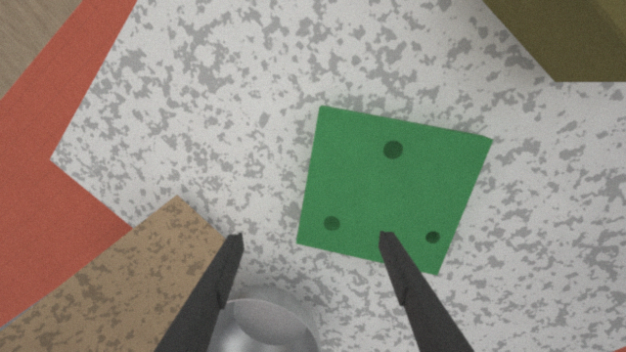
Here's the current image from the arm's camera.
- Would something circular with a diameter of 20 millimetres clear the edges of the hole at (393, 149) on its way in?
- Nope.
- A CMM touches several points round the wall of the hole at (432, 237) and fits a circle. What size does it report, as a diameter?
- ~9 millimetres.
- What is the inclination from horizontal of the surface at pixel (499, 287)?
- ~0 degrees.
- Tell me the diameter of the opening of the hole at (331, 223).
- ~11 millimetres.
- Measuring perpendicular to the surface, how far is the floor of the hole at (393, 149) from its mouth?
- ~8 millimetres.
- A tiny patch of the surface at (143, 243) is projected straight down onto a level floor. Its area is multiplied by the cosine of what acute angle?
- ~65 degrees.
